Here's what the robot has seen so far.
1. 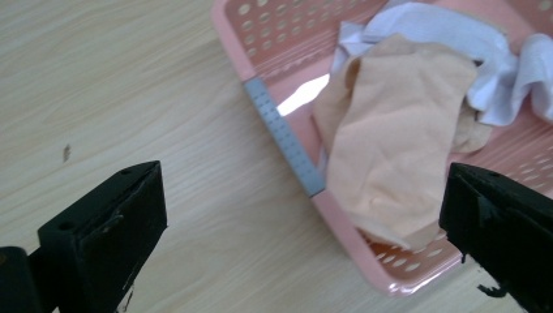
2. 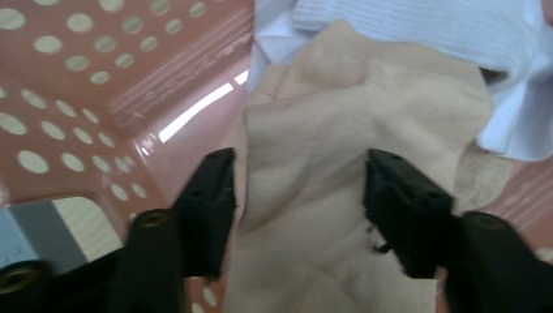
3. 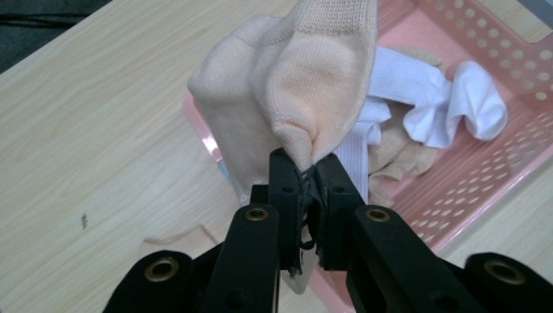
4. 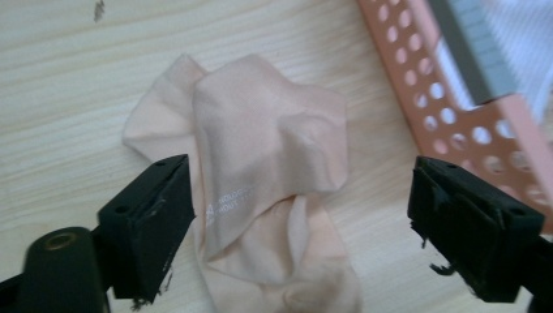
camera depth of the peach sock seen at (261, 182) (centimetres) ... 16.6
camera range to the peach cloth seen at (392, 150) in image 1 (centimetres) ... 20.1
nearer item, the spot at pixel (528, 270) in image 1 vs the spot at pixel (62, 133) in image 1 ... spot at pixel (528, 270) in image 1
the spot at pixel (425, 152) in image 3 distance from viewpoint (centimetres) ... 27.7
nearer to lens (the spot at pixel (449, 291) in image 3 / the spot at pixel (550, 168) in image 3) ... spot at pixel (449, 291) in image 3
